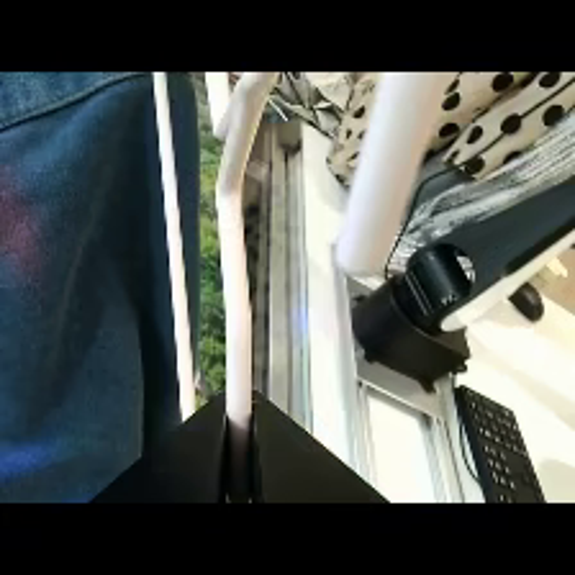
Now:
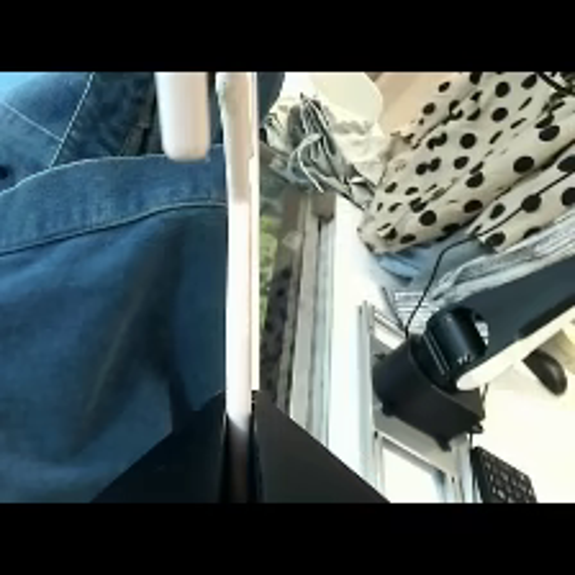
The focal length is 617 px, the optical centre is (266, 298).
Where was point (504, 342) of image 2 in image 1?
[490, 280]
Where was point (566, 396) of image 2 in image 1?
[542, 322]
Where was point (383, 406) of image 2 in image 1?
[365, 353]
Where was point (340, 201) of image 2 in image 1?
[306, 129]
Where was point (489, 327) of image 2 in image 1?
[473, 263]
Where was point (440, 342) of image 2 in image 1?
[422, 282]
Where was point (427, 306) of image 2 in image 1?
[405, 241]
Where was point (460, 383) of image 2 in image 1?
[445, 325]
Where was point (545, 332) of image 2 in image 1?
[532, 267]
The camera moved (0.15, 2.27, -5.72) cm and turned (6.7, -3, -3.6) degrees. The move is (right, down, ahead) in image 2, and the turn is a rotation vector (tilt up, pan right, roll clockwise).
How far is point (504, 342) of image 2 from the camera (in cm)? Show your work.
In image 1: (490, 280)
Lens distortion: small
With the camera's turn undone = (490, 280) rotated by (-6.7, 3, 3.6) degrees = (527, 368)
Shift in y = 368 - 342 = 26 px
Pixels from centre = 368 - 298 = 70 px
Depth = (focal length * move down - pixels from centre * move ahead) / shift = (617 * 2.27 - 70 * (-5.72)) / 26 = (1400.59 - (-400.4)) / 26 = 1800.99 / 26 = 69.3 cm
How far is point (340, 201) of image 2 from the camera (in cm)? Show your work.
In image 1: (306, 129)
Lens distortion: small
With the camera's turn undone = (306, 129) rotated by (-6.7, 3, 3.6) degrees = (345, 208)
Shift in y = 208 - 201 = 7 px, too small to triangulate
Depth ~ 116.9 cm
